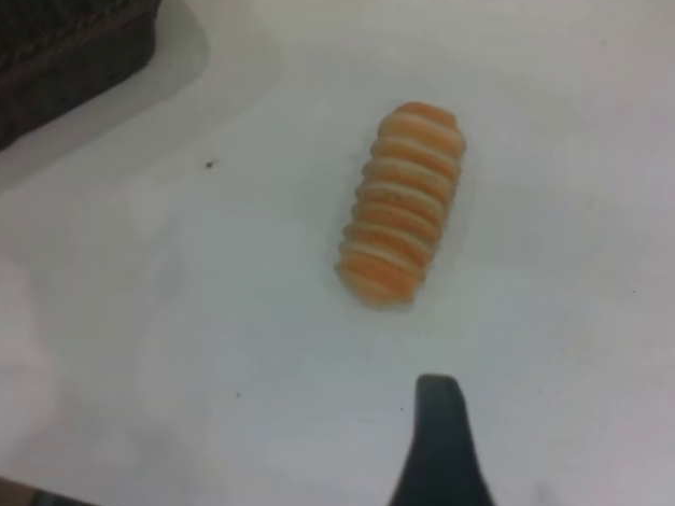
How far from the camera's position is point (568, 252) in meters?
0.45

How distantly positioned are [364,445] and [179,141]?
26.1cm

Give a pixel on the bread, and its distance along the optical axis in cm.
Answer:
(404,202), 41.9 cm

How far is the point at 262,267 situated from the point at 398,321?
102 mm

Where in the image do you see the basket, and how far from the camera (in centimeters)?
(71, 50), 45.1 centimeters

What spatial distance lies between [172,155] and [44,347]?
16.3 centimetres

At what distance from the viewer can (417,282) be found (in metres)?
0.42

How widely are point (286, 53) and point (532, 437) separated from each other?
1.099ft

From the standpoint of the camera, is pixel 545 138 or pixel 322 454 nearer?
pixel 322 454

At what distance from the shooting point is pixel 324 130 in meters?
0.49

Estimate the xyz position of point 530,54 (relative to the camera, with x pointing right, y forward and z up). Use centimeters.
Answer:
(14.6, 50.4, 15.1)

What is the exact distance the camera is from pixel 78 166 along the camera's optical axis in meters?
0.49

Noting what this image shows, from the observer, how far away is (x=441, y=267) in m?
0.45

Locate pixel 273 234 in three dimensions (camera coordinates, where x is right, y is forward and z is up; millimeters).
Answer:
(-45, 465, 13)

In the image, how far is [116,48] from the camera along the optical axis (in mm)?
474

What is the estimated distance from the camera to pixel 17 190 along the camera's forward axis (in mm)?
491

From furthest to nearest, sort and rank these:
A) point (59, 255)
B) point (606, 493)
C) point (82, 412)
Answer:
point (59, 255), point (82, 412), point (606, 493)

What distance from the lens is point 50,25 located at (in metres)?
0.44

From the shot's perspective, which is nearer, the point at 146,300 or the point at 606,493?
the point at 606,493
